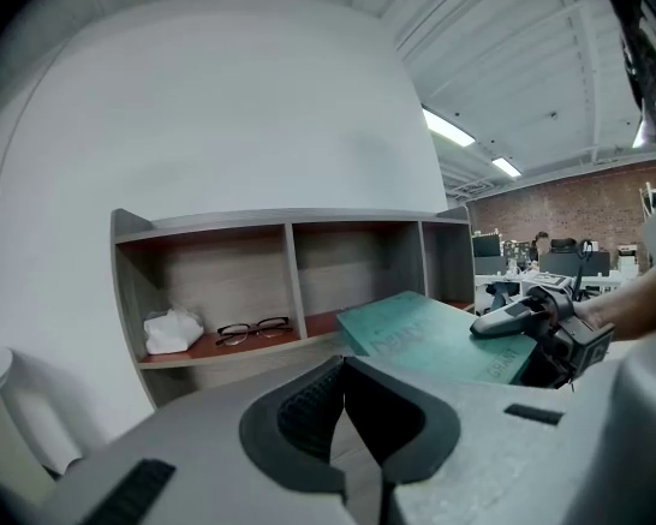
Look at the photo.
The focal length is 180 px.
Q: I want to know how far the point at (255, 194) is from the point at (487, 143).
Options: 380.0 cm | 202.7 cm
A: 380.0 cm
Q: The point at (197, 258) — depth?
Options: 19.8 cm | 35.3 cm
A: 35.3 cm
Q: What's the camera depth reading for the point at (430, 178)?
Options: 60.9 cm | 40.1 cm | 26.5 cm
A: 60.9 cm
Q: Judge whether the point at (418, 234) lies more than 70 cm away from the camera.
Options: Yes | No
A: No
